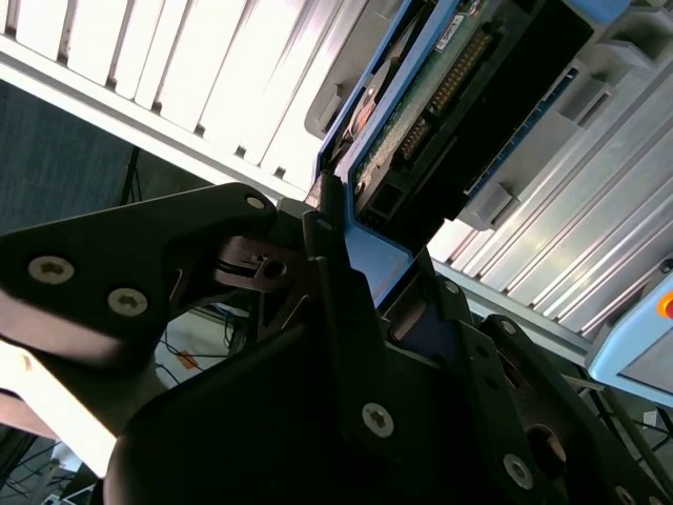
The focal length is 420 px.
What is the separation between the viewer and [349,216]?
132mm

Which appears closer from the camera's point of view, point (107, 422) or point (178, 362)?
point (107, 422)

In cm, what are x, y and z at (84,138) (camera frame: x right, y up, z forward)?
(-73.0, 32.5, 120.1)

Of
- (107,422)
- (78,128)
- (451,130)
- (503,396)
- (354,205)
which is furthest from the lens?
(78,128)

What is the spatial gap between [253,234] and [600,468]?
9.2cm

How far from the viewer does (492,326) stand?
122 millimetres

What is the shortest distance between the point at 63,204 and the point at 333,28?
51.97 inches

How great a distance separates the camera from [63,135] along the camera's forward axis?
3.931 ft

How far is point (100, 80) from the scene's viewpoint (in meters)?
0.347

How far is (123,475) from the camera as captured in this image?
0.051 m

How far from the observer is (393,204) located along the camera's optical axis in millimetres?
131

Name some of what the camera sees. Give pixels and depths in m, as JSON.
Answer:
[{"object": "bright table slats", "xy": [189, 75], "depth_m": 0.345}]

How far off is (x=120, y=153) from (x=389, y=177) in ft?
4.263

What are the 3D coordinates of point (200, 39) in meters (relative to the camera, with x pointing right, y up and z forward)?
(-0.108, 0.168, 0.330)

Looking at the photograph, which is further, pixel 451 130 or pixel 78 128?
pixel 78 128

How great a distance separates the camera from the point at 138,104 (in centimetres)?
35.9

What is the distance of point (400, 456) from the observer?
0.063 meters

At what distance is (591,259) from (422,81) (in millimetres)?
395
